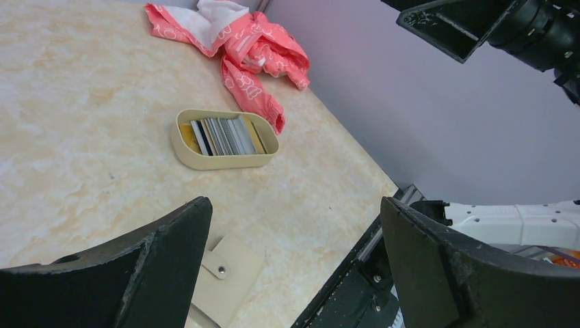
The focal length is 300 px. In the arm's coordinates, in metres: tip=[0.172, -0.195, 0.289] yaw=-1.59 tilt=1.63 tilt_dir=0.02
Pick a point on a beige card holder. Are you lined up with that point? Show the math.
Beige card holder: pixel (230, 270)
Going straight down, the gripper lands: below the image
Error right in the image ≈ 0.057 m
Error up in the image ≈ 0.080 m
Image right, in the arm's axes = (cos(yaw), sin(yaw)) = (cos(-1.59), sin(-1.59)) = (-0.019, -1.000)
Image up, in the arm's axes = (-sin(yaw), cos(yaw)) = (1.000, -0.019)
Move = error right · image right + error up · image up = 0.057 · (-0.019, -1.000) + 0.080 · (1.000, -0.019) = (0.079, -0.059) m
Goal = tip + move = (0.172, -0.195) + (0.079, -0.059) = (0.251, -0.254) m
Distance to move = √(0.079² + (-0.059)²) = 0.099 m
Lined up (within 0.02 m)? 0.099 ≥ 0.02, so no
